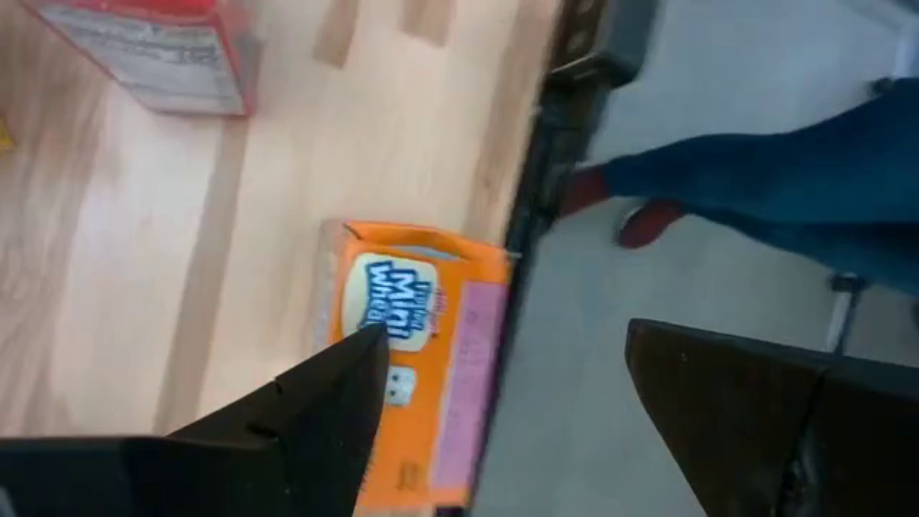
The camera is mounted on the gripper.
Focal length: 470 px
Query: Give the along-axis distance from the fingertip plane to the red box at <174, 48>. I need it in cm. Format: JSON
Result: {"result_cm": 3.5}
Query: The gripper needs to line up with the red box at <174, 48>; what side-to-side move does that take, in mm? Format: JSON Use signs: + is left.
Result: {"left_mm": 86}
